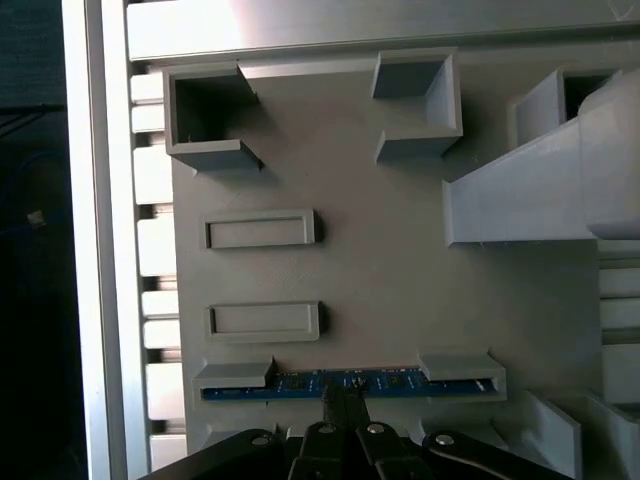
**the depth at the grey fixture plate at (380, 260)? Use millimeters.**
~204 millimeters

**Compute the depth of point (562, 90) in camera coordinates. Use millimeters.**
~162 millimeters

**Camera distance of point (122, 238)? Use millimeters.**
~218 millimeters

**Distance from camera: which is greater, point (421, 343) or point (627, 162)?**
point (421, 343)

